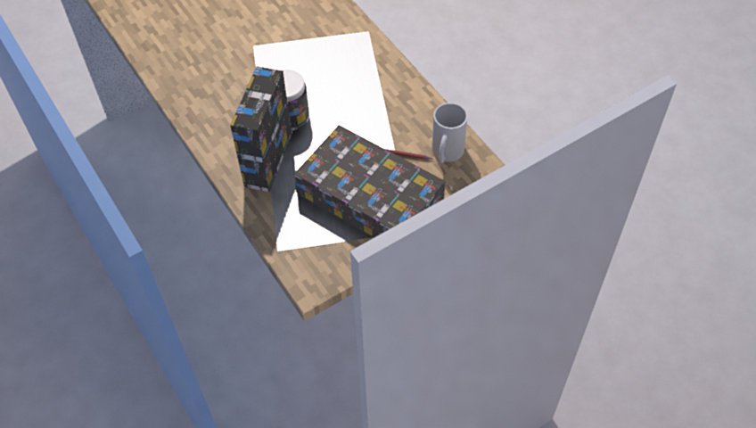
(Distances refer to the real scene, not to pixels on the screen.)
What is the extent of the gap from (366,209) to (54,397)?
117.1 cm

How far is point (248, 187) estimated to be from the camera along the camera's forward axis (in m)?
1.891

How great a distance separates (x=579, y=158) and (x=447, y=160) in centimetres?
60.3

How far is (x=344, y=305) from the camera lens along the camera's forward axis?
258.7cm

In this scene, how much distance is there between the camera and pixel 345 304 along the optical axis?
258.8cm

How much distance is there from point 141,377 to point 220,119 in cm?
84.7

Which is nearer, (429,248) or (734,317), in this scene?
(429,248)

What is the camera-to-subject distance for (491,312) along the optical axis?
158.4 cm

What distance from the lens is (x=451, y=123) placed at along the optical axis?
6.304ft

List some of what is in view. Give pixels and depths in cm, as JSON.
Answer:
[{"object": "mug", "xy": [449, 138], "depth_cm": 186.1}]

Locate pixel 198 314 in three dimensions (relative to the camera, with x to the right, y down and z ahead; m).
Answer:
(-0.497, 0.278, 2.577)

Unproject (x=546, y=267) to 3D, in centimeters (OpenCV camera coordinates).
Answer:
(28.6, 9.0, 157.9)

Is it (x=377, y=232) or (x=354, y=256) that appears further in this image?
(x=377, y=232)

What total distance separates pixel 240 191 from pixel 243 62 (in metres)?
0.355

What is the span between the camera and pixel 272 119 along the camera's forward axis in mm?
1801

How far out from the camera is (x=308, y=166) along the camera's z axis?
183.5 cm

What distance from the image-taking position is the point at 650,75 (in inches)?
120.23

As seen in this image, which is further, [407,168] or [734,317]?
[734,317]
